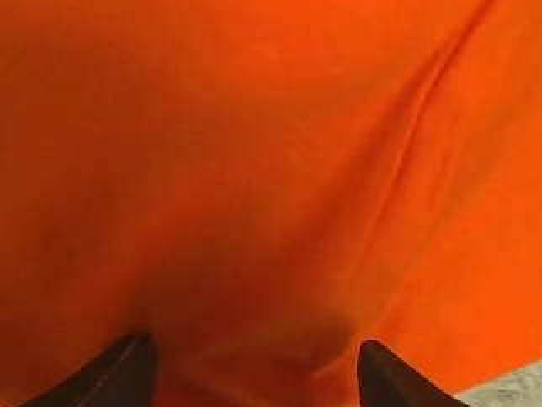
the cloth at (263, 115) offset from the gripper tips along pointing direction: 24 millimeters
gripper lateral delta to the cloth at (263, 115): 3 millimeters to the right
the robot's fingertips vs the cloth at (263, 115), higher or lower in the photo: lower
